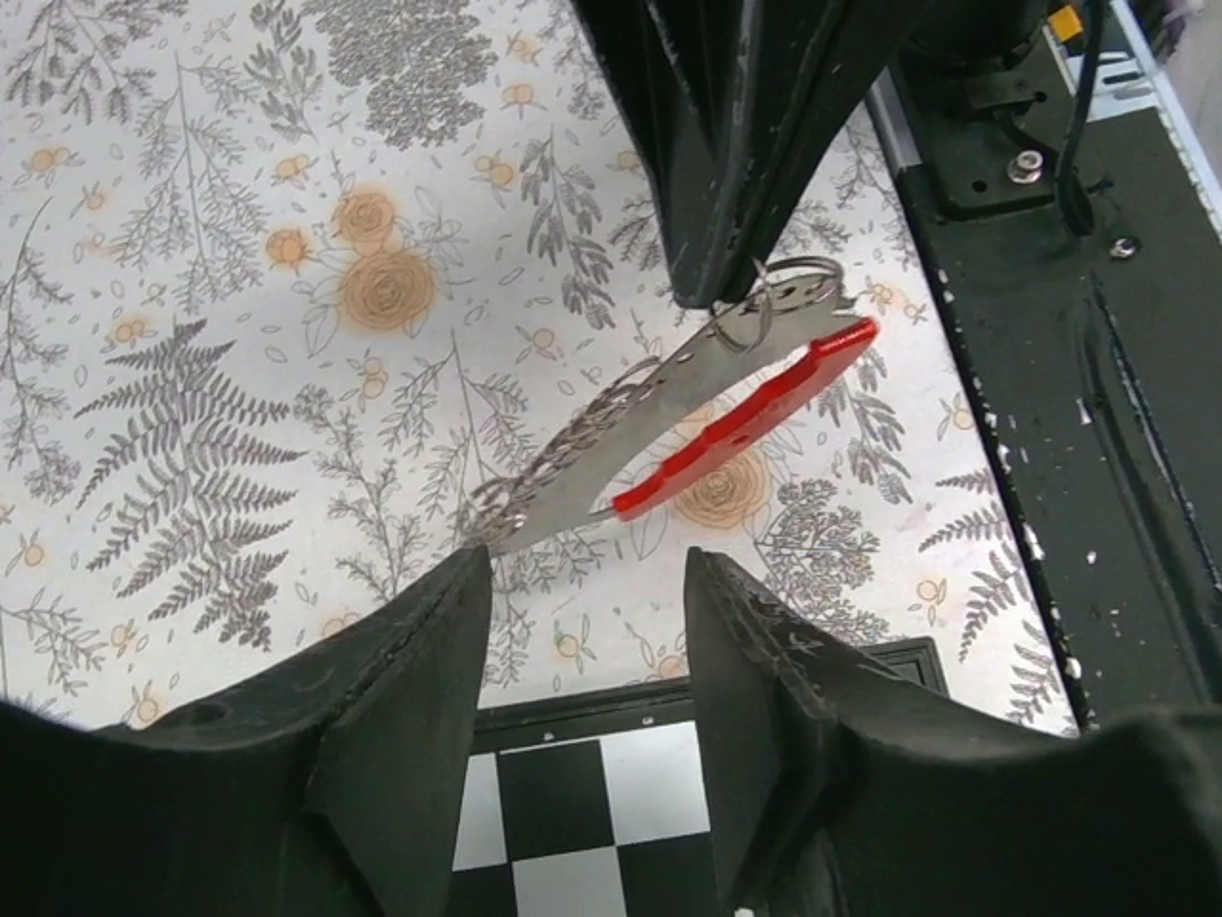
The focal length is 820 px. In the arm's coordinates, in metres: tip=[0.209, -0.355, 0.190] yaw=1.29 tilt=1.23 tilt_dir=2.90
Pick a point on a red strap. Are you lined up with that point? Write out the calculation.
Red strap: pixel (804, 386)
Going straight down, the gripper lands at: (627, 675)
Offset right in the image ≈ 0.057 m
Offset up in the image ≈ 0.070 m
Image right, in the arm's axes = (cos(yaw), sin(yaw)) = (cos(1.29), sin(1.29)) = (0.277, 0.961)
Image up, in the arm's axes = (-sin(yaw), cos(yaw)) = (-0.961, 0.277)
Move = offset right × image right + offset up × image up = 0.057 × (0.277, 0.961) + 0.070 × (-0.961, 0.277) = (-0.051, 0.074) m
Target = tip + move = (0.209, -0.355) + (-0.051, 0.074) = (0.158, -0.281) m
Distance to move = √((-0.051)² + 0.074²) = 0.090 m
Lined up (within 0.02 m)? 0.090 ≥ 0.02, so no
